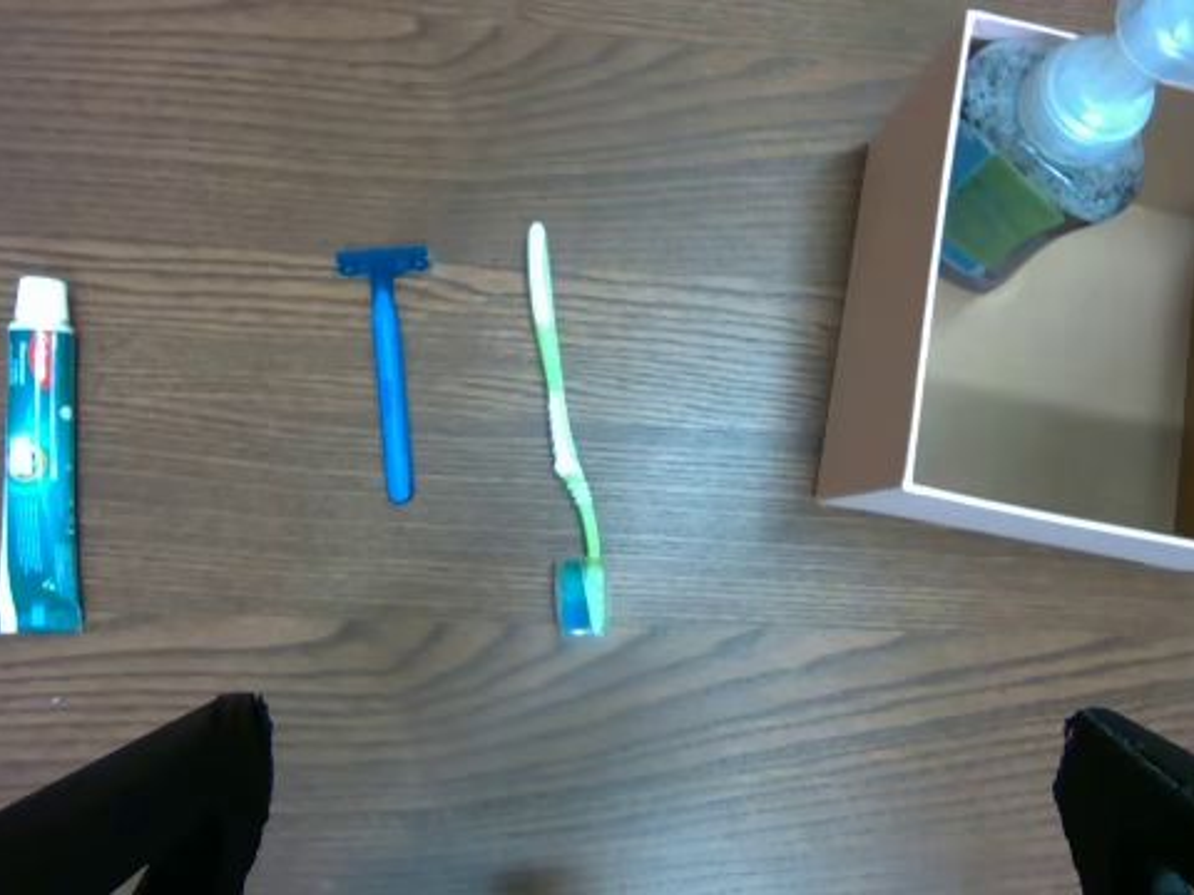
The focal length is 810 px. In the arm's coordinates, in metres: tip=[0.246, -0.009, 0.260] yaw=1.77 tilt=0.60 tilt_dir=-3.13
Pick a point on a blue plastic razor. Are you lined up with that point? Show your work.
Blue plastic razor: pixel (386, 262)
Where the gripper would land if lowered straight down: (588, 603)
Gap right in the picture ~ -0.093 m
Gap up in the picture ~ 0.149 m
Picture right, in the arm's axes = (cos(yaw), sin(yaw)) = (cos(1.77), sin(1.77)) = (-0.198, 0.980)
Picture up, in the arm's axes = (-sin(yaw), cos(yaw)) = (-0.980, -0.198)
Move = gap right * picture right + gap up * picture up = -0.093 * (-0.198, 0.980) + 0.149 * (-0.980, -0.198) = (-0.128, -0.121) m
New position = tip + move = (0.246, -0.009) + (-0.128, -0.121) = (0.118, -0.130) m
Distance to move = sqrt((-0.128)**2 + (-0.121)**2) = 0.176 m
Lined up (within 0.02 m)? 0.176 >= 0.02, so no
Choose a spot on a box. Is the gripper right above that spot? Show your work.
Box: pixel (1123, 408)
Where the gripper would land if lowered straight down: (588, 603)
Gap right in the picture ~ 0.266 m
Gap up in the picture ~ 0.096 m
Picture right, in the arm's axes = (cos(yaw), sin(yaw)) = (cos(1.77), sin(1.77)) = (-0.198, 0.980)
Picture up, in the arm's axes = (-sin(yaw), cos(yaw)) = (-0.980, -0.198)
Move = gap right * picture right + gap up * picture up = 0.266 * (-0.198, 0.980) + 0.096 * (-0.980, -0.198) = (-0.147, 0.242) m
New position = tip + move = (0.246, -0.009) + (-0.147, 0.242) = (0.099, 0.233) m
Distance to move = sqrt((-0.147)**2 + 0.242**2) = 0.283 m
Lined up (within 0.02 m)? 0.283 >= 0.02, so no
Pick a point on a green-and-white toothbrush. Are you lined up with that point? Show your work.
Green-and-white toothbrush: pixel (580, 573)
Where the gripper would land if lowered straight down: (588, 603)
Gap right in the picture ~ -0.004 m
Gap up in the picture ~ 0.013 m
Picture right, in the arm's axes = (cos(yaw), sin(yaw)) = (cos(1.77), sin(1.77)) = (-0.198, 0.980)
Picture up, in the arm's axes = (-sin(yaw), cos(yaw)) = (-0.980, -0.198)
Move = gap right * picture right + gap up * picture up = -0.004 * (-0.198, 0.980) + 0.013 * (-0.980, -0.198) = (-0.012, -0.006) m
New position = tip + move = (0.246, -0.009) + (-0.012, -0.006) = (0.234, -0.015) m
Distance to move = sqrt((-0.012)**2 + (-0.006)**2) = 0.013 m
Lined up (within 0.02 m)? 0.013 < 0.02, so yes
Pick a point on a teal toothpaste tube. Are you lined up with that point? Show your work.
Teal toothpaste tube: pixel (38, 563)
Where the gripper would land if lowered straight down: (588, 603)
Gap right in the picture ~ -0.224 m
Gap up in the picture ~ 0.014 m
Picture right, in the arm's axes = (cos(yaw), sin(yaw)) = (cos(1.77), sin(1.77)) = (-0.198, 0.980)
Picture up, in the arm's axes = (-sin(yaw), cos(yaw)) = (-0.980, -0.198)
Move = gap right * picture right + gap up * picture up = -0.224 * (-0.198, 0.980) + 0.014 * (-0.980, -0.198) = (0.031, -0.222) m
New position = tip + move = (0.246, -0.009) + (0.031, -0.222) = (0.277, -0.231) m
Distance to move = sqrt(0.031**2 + (-0.222)**2) = 0.224 m
Lined up (within 0.02 m)? 0.224 >= 0.02, so no
